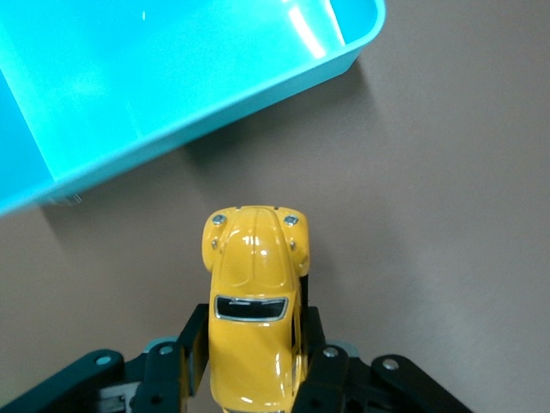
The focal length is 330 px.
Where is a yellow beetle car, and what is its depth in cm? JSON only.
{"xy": [254, 245], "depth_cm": 13.5}
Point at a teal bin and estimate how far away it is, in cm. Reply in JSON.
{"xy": [109, 83], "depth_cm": 29.9}
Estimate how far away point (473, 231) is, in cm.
27.5
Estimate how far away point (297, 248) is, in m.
0.142
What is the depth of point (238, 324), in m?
0.130
